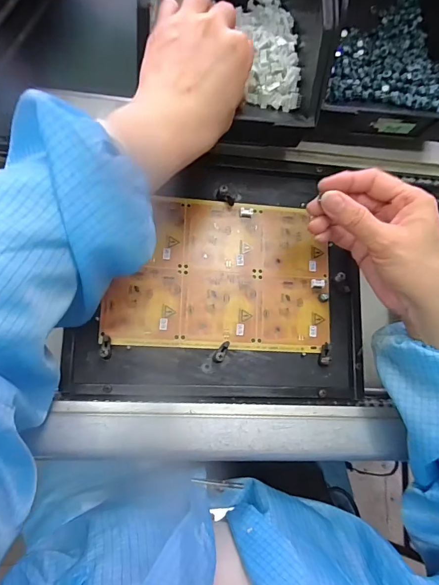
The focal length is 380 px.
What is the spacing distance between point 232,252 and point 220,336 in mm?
83

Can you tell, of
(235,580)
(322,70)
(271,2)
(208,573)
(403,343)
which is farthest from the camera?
(271,2)

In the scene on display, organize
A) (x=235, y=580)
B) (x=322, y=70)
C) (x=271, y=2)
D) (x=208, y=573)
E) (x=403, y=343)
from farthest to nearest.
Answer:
(x=271, y=2) > (x=322, y=70) > (x=403, y=343) > (x=235, y=580) > (x=208, y=573)

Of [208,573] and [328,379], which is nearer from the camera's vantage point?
[208,573]

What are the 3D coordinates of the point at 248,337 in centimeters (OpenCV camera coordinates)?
(2.7, 4.3, 34.8)

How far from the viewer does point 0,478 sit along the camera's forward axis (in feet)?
0.74

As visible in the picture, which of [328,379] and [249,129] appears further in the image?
[249,129]

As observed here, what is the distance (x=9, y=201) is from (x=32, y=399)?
0.14 meters

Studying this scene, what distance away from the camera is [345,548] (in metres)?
0.30

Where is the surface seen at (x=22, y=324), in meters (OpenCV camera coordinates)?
(-0.115, 0.019, 0.219)

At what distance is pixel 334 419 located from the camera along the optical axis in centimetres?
33.3

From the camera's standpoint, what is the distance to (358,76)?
37.2cm

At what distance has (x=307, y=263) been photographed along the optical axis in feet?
1.22

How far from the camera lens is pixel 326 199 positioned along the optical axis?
0.30 metres

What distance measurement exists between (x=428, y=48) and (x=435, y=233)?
10.48 inches

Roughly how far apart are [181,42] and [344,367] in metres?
0.29

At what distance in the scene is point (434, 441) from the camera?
0.894 feet

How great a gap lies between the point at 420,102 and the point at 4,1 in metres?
0.36

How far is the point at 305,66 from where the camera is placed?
0.36 m

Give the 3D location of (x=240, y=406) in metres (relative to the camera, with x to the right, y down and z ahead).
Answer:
(0.019, 0.102, 0.325)

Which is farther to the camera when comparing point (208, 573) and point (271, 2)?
point (271, 2)

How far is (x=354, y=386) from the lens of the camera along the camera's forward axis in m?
0.35

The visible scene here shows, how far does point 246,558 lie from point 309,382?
153 millimetres
